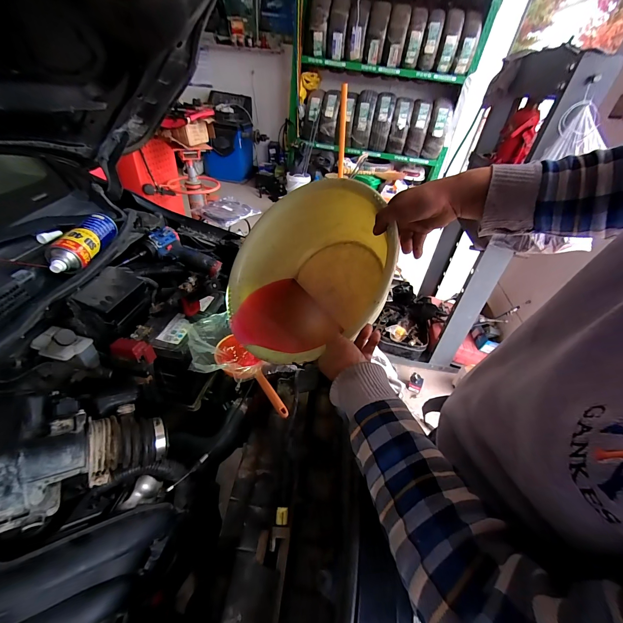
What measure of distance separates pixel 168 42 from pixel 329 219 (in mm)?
432

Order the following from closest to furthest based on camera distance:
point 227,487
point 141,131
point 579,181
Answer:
point 579,181 < point 141,131 < point 227,487

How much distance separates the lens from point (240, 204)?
6.927ft

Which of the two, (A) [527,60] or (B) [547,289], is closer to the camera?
(A) [527,60]

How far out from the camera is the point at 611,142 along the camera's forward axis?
3.820ft

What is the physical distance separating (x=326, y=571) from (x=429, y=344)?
5.005 ft

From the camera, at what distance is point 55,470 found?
0.382 m

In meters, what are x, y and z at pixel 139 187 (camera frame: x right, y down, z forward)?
(-1.170, -0.848, 1.959)

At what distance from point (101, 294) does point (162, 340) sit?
0.550ft

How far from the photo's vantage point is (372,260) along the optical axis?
1.969ft

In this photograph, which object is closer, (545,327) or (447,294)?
(545,327)

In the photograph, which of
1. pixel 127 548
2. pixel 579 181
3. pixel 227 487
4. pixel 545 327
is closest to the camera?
pixel 545 327

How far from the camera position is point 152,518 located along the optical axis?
453 mm

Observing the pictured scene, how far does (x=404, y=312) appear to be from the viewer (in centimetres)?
179.0

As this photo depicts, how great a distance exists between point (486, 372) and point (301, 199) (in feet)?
1.553

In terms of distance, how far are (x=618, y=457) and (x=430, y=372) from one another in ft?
5.611

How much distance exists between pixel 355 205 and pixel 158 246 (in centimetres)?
53.7

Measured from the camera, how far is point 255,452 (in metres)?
0.588

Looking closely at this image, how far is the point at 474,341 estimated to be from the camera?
5.677ft

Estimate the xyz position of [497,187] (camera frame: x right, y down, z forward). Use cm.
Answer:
(24.2, -16.2, 37.5)

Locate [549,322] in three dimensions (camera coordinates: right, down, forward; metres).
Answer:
(0.220, 0.010, 0.266)

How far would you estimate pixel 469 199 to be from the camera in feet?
1.312
